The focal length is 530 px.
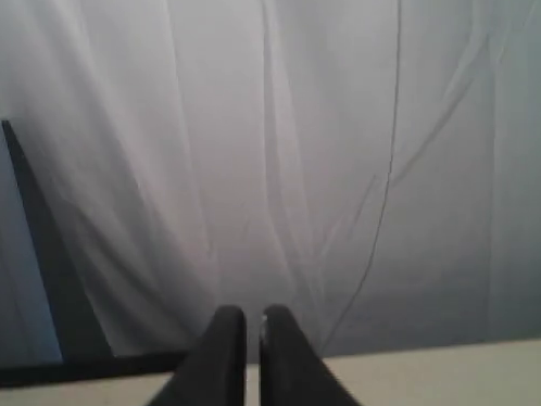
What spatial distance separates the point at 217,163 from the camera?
2.497 feet

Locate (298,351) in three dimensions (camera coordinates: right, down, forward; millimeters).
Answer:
(5, 26, 95)

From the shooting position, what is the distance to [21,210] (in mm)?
839

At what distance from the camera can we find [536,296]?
85.6cm

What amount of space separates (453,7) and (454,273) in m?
0.386

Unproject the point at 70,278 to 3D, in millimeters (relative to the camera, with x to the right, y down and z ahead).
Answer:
(-352, 133, 930)

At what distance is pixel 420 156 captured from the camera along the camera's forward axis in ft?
2.522

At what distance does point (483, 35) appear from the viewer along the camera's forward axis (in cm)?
71.9

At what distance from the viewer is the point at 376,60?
0.721 meters

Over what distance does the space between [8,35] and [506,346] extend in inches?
30.77

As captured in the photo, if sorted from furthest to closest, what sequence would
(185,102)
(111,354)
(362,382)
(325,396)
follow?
(111,354), (185,102), (362,382), (325,396)

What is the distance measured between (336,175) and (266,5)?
0.250 metres

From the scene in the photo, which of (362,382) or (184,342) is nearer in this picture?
(362,382)

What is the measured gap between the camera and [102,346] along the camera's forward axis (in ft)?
3.251

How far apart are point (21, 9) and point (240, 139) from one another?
338 mm

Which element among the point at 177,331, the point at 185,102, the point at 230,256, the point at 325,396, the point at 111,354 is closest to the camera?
the point at 325,396

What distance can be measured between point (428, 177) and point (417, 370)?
0.885 feet

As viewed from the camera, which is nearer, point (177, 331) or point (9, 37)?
point (9, 37)

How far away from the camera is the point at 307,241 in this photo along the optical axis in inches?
31.76

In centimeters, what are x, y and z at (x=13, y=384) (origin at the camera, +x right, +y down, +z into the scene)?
(-37.9, 26.8, 78.2)

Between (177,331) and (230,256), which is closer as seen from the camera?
(230,256)

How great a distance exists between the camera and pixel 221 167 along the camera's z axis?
30.04 inches

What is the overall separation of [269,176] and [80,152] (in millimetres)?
277
